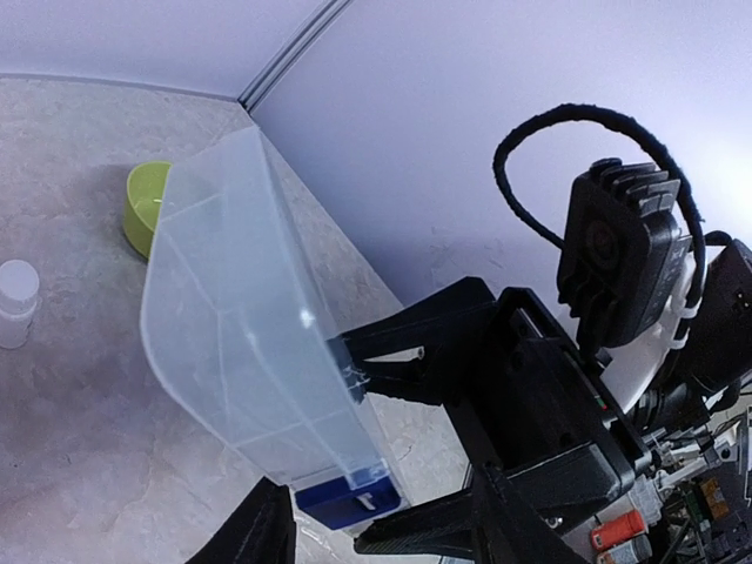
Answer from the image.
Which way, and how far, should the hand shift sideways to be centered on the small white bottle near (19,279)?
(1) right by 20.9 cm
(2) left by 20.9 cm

(2) left by 20.9 cm

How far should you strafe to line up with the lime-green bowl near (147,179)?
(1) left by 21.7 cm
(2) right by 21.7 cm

(1) left by 21.7 cm

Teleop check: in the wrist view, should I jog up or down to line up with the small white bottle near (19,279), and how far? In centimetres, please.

up by 1.1 cm

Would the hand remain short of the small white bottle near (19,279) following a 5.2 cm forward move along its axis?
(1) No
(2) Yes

(2) Yes

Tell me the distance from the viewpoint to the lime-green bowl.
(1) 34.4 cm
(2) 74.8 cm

(1) 34.4 cm

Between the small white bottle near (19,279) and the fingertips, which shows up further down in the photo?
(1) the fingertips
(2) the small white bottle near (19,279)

(1) the fingertips

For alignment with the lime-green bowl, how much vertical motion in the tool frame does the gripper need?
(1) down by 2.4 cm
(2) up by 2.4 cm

(2) up by 2.4 cm

